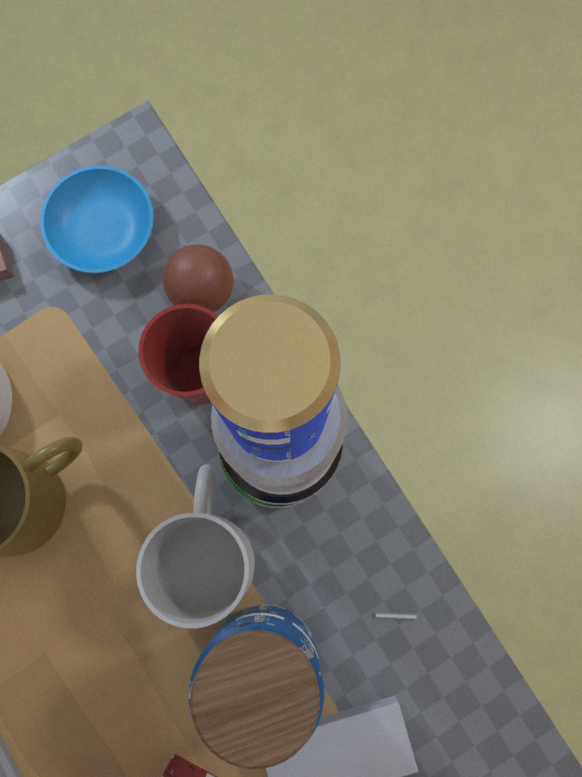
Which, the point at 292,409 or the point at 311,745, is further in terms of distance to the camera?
the point at 311,745

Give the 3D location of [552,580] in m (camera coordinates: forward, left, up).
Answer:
(1.378, -0.461, -0.339)

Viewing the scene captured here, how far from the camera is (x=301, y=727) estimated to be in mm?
456

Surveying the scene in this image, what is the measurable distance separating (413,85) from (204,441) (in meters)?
1.160

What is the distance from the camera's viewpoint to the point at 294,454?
390 mm

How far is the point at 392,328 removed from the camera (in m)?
1.460

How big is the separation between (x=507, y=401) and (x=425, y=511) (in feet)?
0.828

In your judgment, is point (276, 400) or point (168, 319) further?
point (168, 319)

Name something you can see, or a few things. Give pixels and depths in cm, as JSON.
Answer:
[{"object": "block", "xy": [355, 745], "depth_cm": 56.9}, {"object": "mug", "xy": [195, 563], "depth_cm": 61.3}]

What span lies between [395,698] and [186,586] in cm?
18.0

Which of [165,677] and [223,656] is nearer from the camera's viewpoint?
[223,656]

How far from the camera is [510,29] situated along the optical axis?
156.9 cm

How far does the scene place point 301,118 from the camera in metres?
1.536

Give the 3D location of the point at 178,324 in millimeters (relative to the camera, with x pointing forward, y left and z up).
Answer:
(580, 84, 48)

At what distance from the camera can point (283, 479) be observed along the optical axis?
1.362ft

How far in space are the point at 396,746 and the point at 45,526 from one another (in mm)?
306

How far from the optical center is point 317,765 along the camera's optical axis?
567 mm

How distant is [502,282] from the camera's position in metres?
1.475
